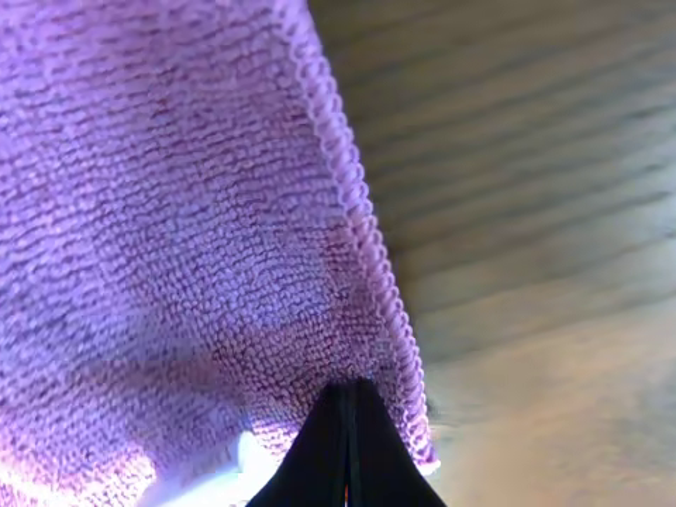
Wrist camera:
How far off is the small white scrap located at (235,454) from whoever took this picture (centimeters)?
9.8 centimeters
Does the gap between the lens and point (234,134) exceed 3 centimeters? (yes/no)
yes
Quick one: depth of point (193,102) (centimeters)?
7.3 centimeters
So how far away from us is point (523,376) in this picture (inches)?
3.9 inches
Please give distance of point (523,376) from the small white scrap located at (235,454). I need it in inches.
2.5 inches
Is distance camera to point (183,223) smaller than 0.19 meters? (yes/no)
yes
